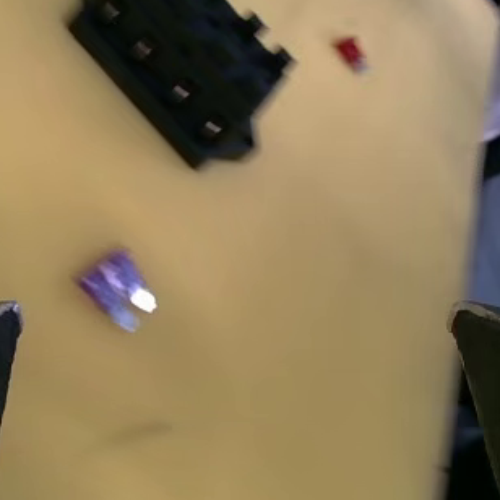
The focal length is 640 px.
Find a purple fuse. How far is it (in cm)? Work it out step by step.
Pixel: (119, 288)
Edge pixels: (96, 263), (143, 312)
Apparent size = √((143 − 96)² + (312 − 263)²) = 68 px
Physical size ≈ 2.0 cm
Depth = focal length × physical size ÷ apparent size = 640 × 2.0 ÷ 68 = 18.8 cm
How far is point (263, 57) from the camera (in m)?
0.225
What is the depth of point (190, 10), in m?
0.207
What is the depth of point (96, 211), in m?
0.189
